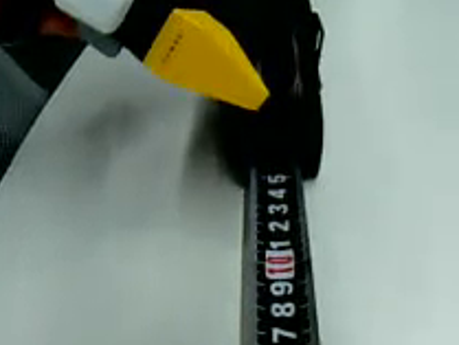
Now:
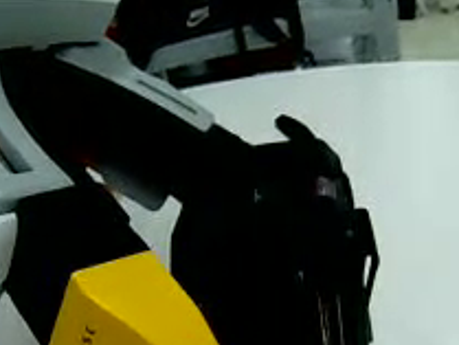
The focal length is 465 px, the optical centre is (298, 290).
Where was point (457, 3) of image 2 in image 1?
out of view
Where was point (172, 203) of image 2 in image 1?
hidden
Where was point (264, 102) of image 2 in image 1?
out of view
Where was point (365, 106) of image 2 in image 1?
out of view
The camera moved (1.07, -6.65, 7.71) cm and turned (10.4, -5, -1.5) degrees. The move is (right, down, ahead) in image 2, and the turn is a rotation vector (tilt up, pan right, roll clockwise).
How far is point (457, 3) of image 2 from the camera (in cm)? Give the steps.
In image 1: out of view, so can't triangulate
Depth ≈ 327.0 cm
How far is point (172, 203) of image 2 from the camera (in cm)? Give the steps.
In image 1: hidden, so can't triangulate
Depth ≈ 27.7 cm
